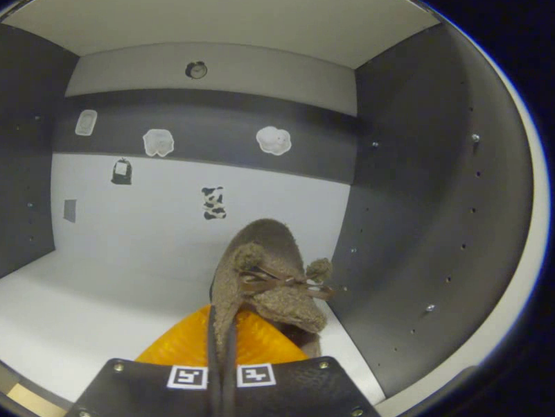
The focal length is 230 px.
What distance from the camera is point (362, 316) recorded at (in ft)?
0.780

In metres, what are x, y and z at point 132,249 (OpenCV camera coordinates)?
(-0.223, 0.074, 0.288)

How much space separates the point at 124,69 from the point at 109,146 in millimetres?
151

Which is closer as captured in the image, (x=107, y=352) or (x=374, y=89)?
(x=107, y=352)

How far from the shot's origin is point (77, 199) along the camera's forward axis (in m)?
0.246

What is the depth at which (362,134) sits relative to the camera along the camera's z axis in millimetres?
305

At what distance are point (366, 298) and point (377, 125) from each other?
0.815 ft

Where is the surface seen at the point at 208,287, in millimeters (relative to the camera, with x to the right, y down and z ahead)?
(-104, 143, 318)

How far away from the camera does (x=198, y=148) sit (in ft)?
0.913

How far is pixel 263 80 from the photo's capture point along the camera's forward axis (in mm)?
275

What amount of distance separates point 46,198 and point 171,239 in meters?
0.245

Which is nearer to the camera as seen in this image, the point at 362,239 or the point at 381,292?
the point at 381,292

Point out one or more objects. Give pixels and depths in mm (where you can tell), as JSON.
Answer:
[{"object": "shoe cabinet", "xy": [86, 305], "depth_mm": 175}, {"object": "brown fuzzy shoe", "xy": [263, 270]}]

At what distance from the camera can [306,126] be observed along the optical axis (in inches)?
11.97

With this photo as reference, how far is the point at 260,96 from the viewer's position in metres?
0.280

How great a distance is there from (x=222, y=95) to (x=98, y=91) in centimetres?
20.4

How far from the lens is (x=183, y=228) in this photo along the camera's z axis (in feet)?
0.984
